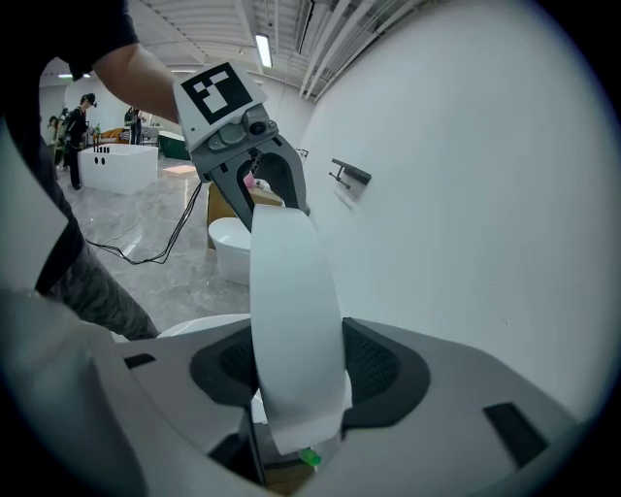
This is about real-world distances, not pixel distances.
| the spot at pixel [213, 192] ↔ the spot at pixel [233, 298] distance | 84.6 centimetres |
| distance the spot at pixel [426, 145] to the spot at pixel [439, 254] | 35.7 centimetres |
| the spot at pixel [313, 182] or the spot at pixel [233, 298] farther away | the spot at pixel [313, 182] |
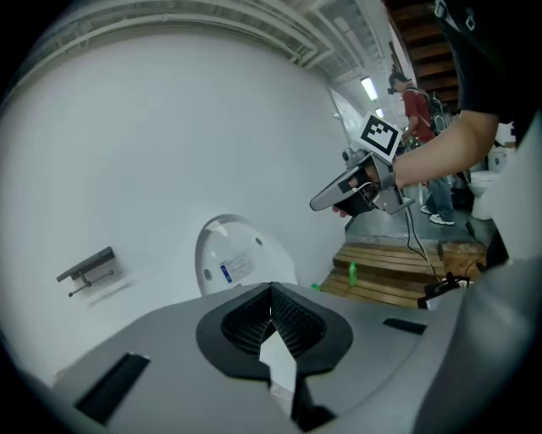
| the spot at pixel [375, 269] ↔ the spot at pixel [373, 181] distance | 119.8 centimetres |
| distance the spot at pixel [323, 134] to the spot at pixel [326, 158] | 29.8 centimetres |
| the spot at pixel [329, 236] or the spot at pixel [373, 181] farther away | the spot at pixel [329, 236] |
